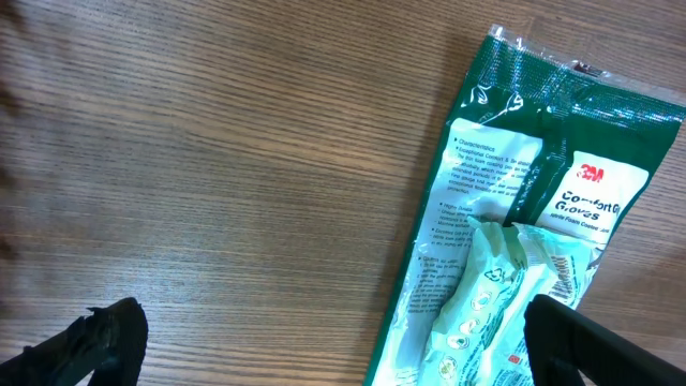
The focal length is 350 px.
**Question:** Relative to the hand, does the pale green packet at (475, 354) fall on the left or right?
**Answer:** Right.

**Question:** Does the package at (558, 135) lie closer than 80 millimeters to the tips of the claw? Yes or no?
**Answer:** No.

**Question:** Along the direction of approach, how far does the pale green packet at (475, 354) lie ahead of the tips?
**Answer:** Roughly 68 millimeters.

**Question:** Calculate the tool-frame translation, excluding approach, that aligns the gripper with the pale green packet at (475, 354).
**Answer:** Right: 76 millimeters, then down: 99 millimeters.

